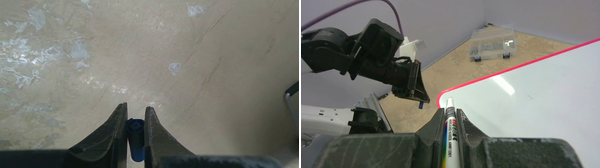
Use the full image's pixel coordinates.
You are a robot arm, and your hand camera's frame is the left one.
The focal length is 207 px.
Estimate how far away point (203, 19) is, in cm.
23.7
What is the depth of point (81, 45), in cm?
21.2
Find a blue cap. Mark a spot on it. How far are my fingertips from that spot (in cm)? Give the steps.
Where the fingertips would meet: pixel (137, 109), depth: about 14.8 cm
Blue cap: pixel (135, 136), depth: about 11.5 cm
Forward = object depth - fingertip depth = 11.5 - 14.8 = -3.3 cm
Right of the fingertips: about 0.1 cm
Down from the fingertips: about 1.0 cm
Distance = sqrt(forward^2 + right^2 + down^2) = sqrt((-3.3)^2 + 0.1^2 + 1.0^2) = 3.4 cm
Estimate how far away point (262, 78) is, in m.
0.288
